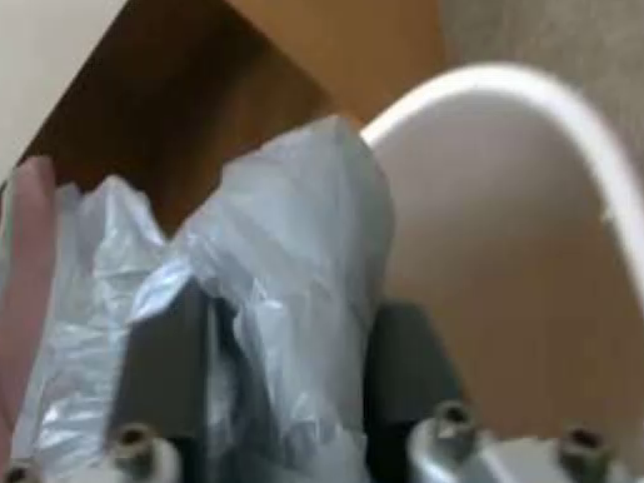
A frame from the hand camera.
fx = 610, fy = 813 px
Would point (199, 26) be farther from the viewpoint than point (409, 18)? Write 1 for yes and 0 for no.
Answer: 1
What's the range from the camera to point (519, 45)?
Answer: 0.506 m
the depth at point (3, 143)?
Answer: 0.386 m
